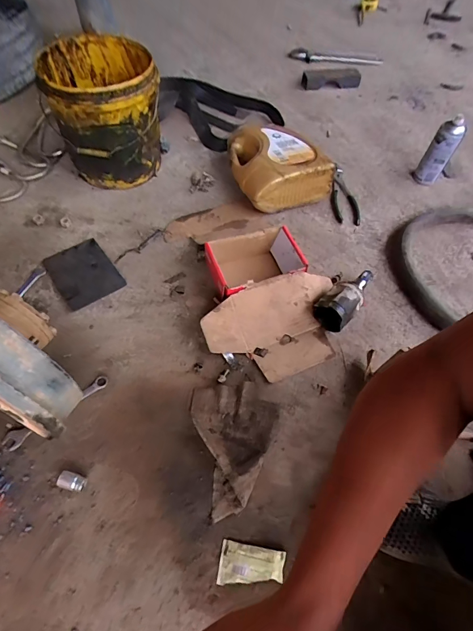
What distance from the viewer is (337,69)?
1.209 m

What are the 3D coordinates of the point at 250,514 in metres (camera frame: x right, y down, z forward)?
(0.022, 0.311, 0.576)

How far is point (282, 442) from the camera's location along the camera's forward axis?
2.077 ft

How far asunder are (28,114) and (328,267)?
99.1 centimetres

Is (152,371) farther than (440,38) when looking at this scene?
No

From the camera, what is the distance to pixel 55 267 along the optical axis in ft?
2.622

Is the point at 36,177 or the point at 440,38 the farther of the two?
the point at 440,38

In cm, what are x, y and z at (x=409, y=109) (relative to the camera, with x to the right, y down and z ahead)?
(52.9, -62.9, 112.2)

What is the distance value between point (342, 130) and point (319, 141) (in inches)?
2.97

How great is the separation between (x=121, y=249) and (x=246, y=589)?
689 millimetres

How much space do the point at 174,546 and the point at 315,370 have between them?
1.246 ft

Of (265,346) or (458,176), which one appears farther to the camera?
(458,176)

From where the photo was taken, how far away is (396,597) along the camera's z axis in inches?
20.90

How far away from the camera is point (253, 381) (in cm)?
70.1

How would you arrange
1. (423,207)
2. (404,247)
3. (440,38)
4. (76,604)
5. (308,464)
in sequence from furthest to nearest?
(440,38)
(423,207)
(404,247)
(308,464)
(76,604)

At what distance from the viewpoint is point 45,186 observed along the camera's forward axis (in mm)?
942

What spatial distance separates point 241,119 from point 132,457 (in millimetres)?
1011

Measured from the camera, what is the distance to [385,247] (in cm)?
87.6

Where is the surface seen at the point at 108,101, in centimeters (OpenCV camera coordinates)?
(-26.2, -43.9, 75.3)

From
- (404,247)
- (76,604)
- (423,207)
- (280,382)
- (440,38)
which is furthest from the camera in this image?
(440,38)

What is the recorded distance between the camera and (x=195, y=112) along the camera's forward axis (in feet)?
3.780

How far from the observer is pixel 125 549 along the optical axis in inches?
21.52

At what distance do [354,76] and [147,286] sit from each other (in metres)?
0.977
